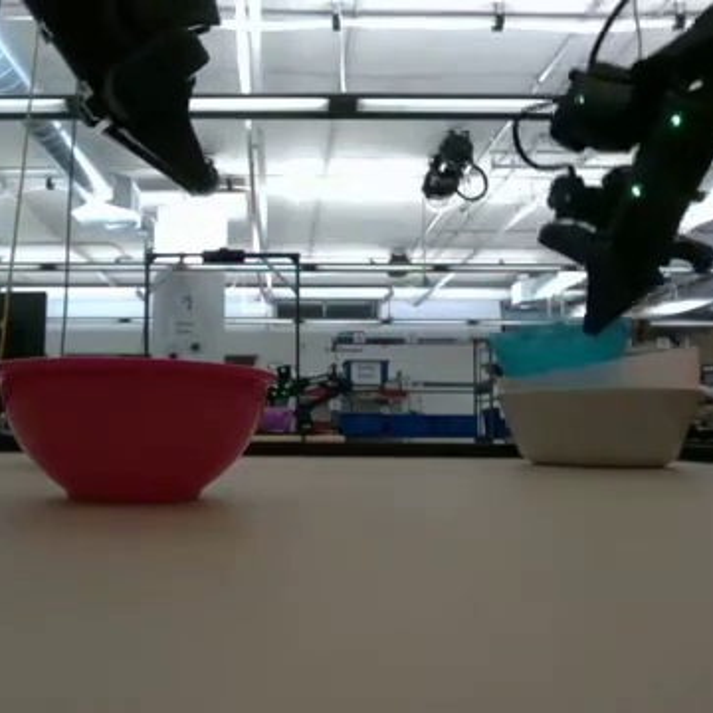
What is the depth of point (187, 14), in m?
0.436
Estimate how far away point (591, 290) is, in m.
0.593
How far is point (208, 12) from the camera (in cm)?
44.1
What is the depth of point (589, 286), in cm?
59.3
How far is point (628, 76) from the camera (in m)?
0.557
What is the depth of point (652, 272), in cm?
57.8
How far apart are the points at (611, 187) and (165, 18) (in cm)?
39.8
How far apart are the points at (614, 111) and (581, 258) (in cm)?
13.8
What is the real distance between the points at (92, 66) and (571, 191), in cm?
41.9
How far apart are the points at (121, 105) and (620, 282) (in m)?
0.440
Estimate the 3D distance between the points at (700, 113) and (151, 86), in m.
0.421
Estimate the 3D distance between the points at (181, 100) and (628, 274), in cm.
40.0
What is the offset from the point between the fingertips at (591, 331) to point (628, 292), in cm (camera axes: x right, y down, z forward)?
0.9, -3.3, -4.8
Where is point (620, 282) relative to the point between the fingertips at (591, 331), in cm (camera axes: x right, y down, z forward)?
-0.1, -4.1, -5.3
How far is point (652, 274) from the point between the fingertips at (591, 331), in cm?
7.3
